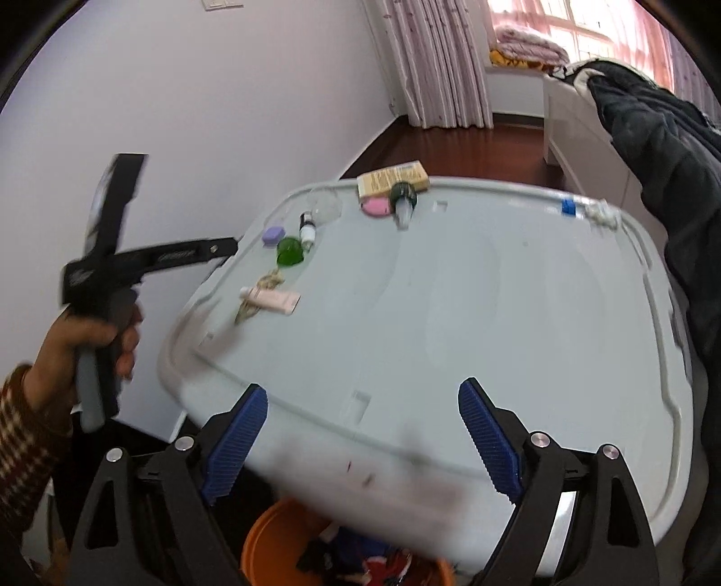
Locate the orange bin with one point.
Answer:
(270,545)

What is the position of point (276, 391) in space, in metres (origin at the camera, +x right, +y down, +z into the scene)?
(-0.083, 0.075, 0.248)

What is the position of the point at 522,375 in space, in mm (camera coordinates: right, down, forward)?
(130, 50, 195)

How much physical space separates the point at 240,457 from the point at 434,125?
2.092 metres

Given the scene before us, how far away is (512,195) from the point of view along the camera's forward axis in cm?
33.5

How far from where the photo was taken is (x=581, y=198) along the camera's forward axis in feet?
0.935

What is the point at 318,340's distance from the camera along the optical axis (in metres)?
0.275

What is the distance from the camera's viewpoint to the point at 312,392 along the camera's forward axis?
23.9 centimetres

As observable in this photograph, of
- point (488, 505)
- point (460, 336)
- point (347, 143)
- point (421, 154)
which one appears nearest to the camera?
point (488, 505)

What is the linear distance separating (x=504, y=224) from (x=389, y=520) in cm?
33.8

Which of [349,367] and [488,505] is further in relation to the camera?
[349,367]

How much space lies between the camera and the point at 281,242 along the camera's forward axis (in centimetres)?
36.9

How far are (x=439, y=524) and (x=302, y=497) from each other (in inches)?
4.25

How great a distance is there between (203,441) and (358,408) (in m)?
0.160

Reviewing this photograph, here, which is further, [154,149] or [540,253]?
[154,149]

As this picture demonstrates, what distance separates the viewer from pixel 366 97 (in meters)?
1.198

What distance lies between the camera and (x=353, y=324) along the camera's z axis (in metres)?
0.275

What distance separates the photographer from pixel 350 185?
17.66 inches
